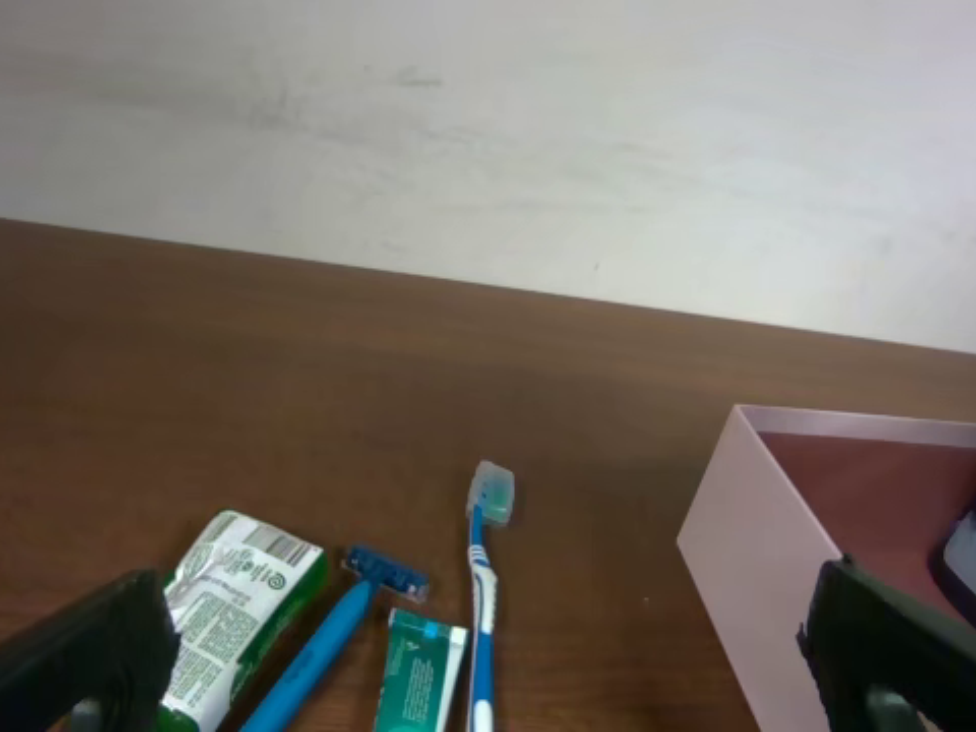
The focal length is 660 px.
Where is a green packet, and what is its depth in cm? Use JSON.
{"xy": [247, 578], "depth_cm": 25.7}
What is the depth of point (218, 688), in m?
0.224
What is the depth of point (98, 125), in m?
0.552
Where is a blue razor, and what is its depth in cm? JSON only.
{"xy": [383, 572], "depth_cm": 30.0}
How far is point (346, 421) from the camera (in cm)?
40.9
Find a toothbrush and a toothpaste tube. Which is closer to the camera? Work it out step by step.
Toothbrush: pixel (491, 484), depth ≈ 36.0 cm
Toothpaste tube: pixel (428, 643), depth ≈ 27.1 cm
Compare the depths: 27.1 < 36.0
Closer: toothpaste tube
